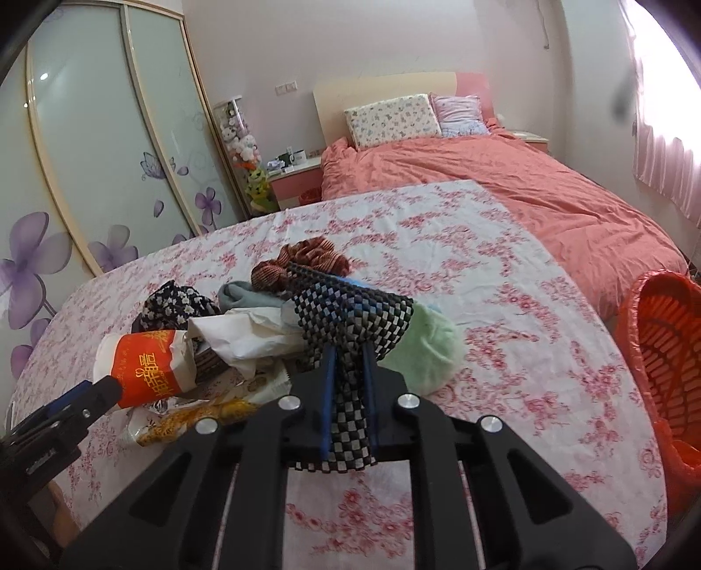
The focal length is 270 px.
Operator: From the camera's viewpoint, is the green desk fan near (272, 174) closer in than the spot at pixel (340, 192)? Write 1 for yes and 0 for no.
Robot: I can't tell, because I don't see any green desk fan.
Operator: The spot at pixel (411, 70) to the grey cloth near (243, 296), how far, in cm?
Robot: About 235.3cm
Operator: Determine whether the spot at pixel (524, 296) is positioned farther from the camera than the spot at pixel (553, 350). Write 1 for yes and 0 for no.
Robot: 1
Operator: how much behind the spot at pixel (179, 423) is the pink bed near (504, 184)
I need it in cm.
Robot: About 84.4cm
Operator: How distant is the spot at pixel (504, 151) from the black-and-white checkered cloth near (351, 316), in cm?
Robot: About 178.1cm
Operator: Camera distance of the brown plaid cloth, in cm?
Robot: About 26.2cm
